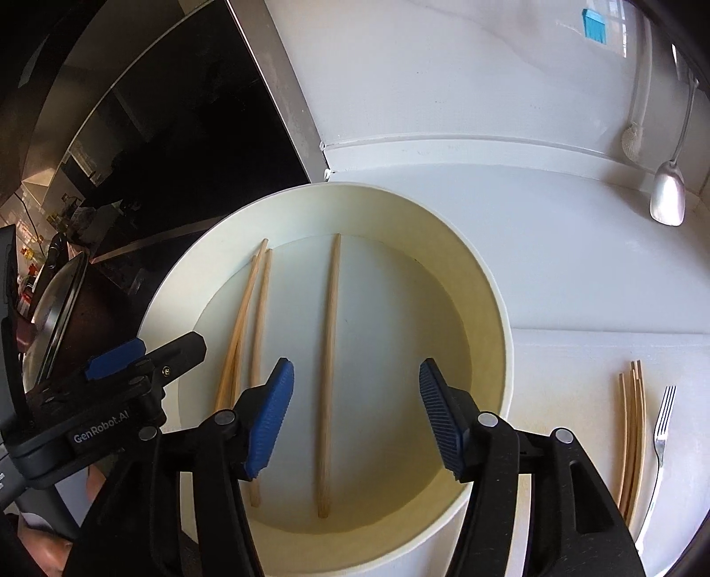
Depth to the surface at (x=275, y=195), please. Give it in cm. Around 22.8 cm
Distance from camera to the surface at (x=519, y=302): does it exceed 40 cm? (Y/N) N
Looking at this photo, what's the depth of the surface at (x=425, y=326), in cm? Around 19.6 cm
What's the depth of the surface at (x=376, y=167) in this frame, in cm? Around 34.9 cm
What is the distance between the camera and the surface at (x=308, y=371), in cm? Around 19.9 cm
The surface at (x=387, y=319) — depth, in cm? Around 20.6 cm
